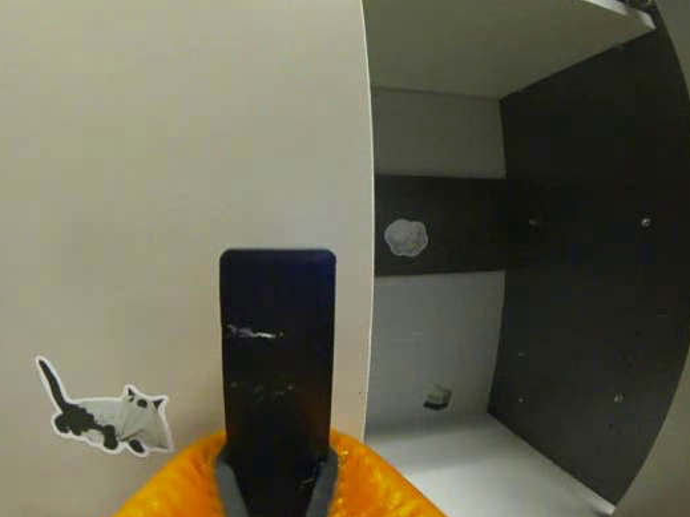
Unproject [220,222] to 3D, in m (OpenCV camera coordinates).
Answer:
(-0.041, -0.013, 0.136)

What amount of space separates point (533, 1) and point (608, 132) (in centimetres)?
13.9

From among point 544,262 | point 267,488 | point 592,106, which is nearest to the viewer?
point 267,488

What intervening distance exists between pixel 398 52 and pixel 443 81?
0.096 m

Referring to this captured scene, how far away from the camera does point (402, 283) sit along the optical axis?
0.469m

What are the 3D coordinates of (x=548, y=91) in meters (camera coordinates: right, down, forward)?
(0.211, -0.182, 0.361)

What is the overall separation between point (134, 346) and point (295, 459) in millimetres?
72

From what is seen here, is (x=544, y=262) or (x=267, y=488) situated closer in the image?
(x=267, y=488)

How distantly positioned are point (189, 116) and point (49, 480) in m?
0.189

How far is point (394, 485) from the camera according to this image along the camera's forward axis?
0.340 feet

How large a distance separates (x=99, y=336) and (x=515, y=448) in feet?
1.501

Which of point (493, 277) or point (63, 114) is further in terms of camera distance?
point (493, 277)

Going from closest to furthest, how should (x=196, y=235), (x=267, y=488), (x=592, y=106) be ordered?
(x=267, y=488) → (x=196, y=235) → (x=592, y=106)

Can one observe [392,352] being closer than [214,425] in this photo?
No

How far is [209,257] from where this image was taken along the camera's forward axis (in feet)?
0.448

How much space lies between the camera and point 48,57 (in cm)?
11.5

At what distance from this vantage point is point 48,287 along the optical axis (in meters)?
0.125

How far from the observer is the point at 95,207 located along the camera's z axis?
0.415 ft

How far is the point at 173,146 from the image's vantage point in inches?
5.12

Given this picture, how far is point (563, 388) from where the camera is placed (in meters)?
0.369

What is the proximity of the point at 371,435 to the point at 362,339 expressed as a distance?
1.253ft

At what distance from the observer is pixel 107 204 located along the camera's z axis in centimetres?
12.7

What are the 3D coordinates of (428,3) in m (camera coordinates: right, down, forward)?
(0.066, -0.194, 0.238)
